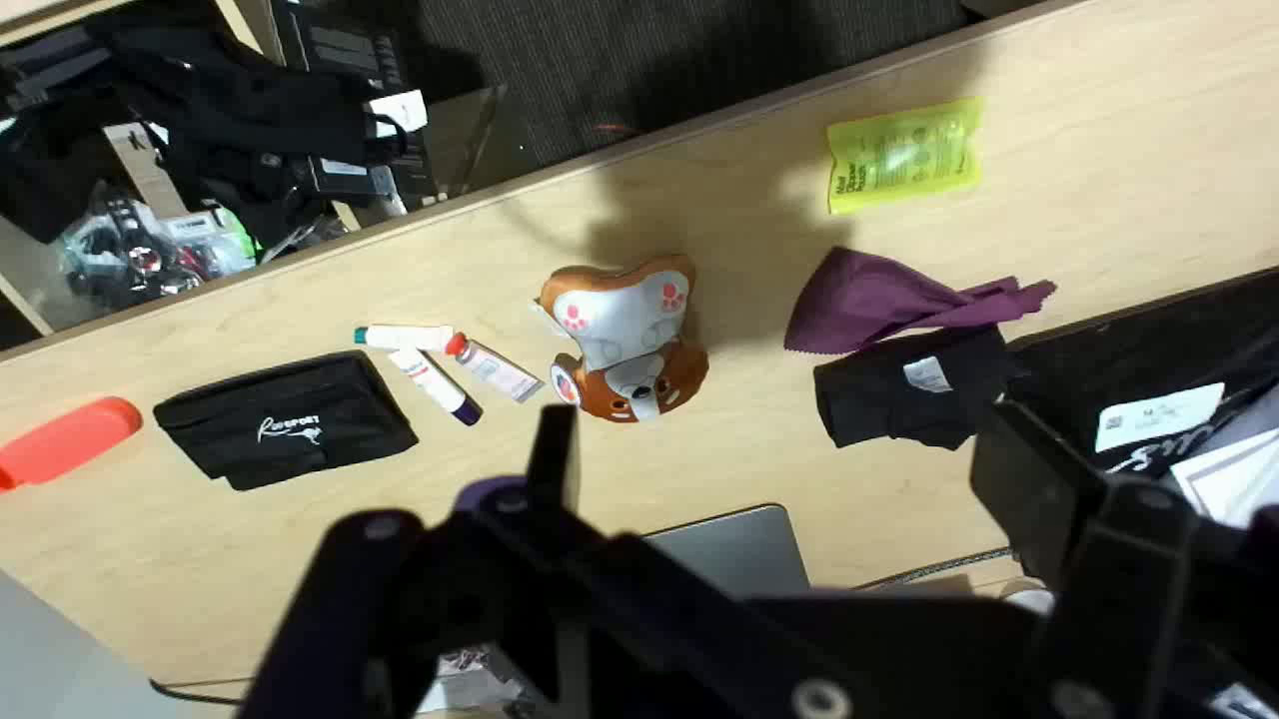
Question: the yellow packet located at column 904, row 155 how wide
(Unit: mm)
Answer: 54mm

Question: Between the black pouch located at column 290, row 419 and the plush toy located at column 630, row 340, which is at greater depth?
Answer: the black pouch

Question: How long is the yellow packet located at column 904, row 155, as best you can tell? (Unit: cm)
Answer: 9.0cm

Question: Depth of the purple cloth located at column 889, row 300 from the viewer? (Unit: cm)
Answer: 52.5cm

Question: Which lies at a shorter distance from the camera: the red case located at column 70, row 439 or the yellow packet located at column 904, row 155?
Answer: the yellow packet

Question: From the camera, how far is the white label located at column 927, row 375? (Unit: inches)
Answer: 20.8in

